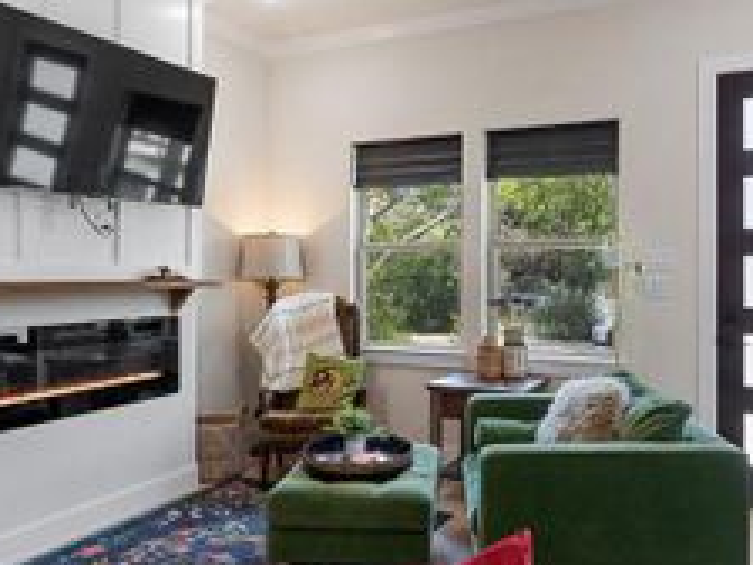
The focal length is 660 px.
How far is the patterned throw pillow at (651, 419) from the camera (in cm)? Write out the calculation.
Endpoints: (622, 419), (691, 418)
True size ≈ 24.4 cm
Apparent size = √((691 − 622)² + (419 − 418)²) = 69 px
Distance = focal length × true size ÷ apparent size = 660 × 24.4 ÷ 69 = 233.4 cm
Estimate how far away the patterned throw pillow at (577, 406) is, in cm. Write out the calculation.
Endpoints: (546, 410), (627, 410)
True size ≈ 31.4 cm
Apparent size = 627 − 546 = 81 px
Distance = focal length × true size ÷ apparent size = 660 × 31.4 ÷ 81 = 255.9 cm
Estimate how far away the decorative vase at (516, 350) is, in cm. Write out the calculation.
Endpoints: (514, 322), (515, 379)
True size ≈ 32.3 cm
Apparent size = √((515 − 514)² + (379 − 322)²) = 57 px
Distance = focal length × true size ÷ apparent size = 660 × 32.3 ÷ 57 = 374.0 cm
